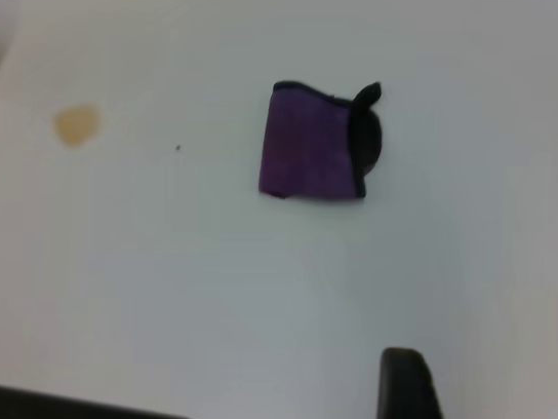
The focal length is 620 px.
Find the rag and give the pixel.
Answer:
[310,155]

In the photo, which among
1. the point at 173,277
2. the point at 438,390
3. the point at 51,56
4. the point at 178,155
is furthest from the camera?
the point at 51,56

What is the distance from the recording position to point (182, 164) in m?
0.59

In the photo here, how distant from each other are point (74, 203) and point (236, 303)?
0.585ft

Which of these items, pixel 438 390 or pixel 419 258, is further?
pixel 419 258

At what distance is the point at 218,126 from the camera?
1.996 feet

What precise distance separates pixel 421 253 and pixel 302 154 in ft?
0.45

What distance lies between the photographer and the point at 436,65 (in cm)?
64.6

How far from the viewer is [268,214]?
55.7 centimetres

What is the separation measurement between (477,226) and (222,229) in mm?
224

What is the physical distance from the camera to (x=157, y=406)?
1.554 ft

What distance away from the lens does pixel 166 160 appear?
589mm

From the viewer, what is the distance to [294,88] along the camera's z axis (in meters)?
0.60

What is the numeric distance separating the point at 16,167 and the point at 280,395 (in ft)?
1.06

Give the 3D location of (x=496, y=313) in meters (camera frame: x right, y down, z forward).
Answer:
(0.176, 0.084, 0.507)

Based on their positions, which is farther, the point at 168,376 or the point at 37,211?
the point at 37,211

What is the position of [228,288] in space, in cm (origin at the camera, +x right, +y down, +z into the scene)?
(-4.3, 6.6, 52.1)

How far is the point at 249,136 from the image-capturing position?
1.977ft
